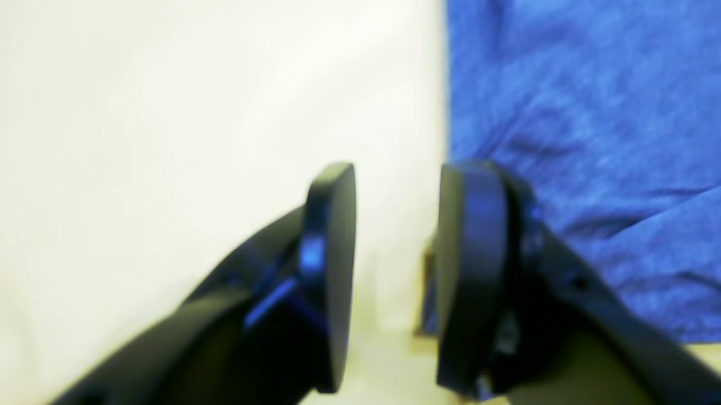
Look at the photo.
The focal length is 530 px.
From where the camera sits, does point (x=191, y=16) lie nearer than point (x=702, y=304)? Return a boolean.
True
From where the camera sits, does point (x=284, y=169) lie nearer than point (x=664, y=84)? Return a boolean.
True
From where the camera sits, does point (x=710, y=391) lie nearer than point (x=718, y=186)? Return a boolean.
True
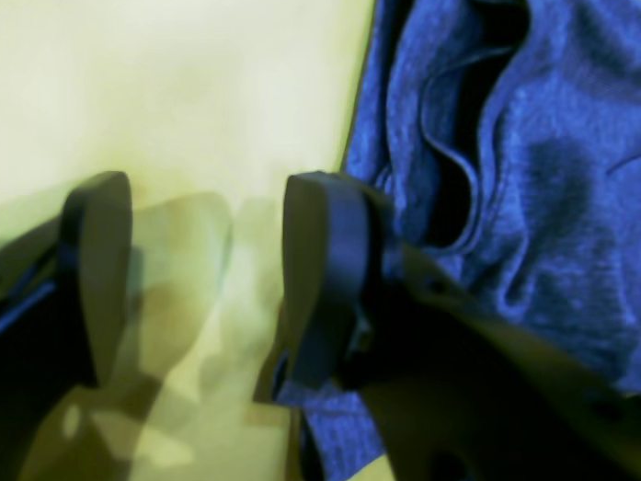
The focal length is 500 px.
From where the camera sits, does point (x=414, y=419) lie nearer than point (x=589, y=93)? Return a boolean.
True
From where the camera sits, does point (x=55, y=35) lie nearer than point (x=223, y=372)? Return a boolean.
True
